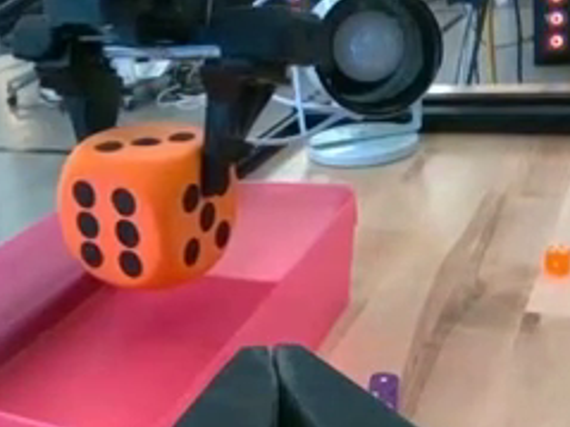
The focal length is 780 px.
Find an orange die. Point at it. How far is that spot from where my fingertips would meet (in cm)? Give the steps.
Where the fingertips would meet: pixel (274, 373), depth ≈ 11.0 cm
Orange die: pixel (144, 206), depth ≈ 40.9 cm
Forward = object depth − fingertip depth = 40.9 − 11.0 = 29.9 cm
Right of the fingertips ≈ -4.1 cm
Down from the fingertips ≈ -3.6 cm
Distance = √(forward² + right² + down²) = √(29.9² + (-4.1)² + (-3.6)²) = 30.4 cm
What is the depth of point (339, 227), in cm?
42.9
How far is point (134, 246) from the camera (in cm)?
42.0
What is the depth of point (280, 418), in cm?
8.7
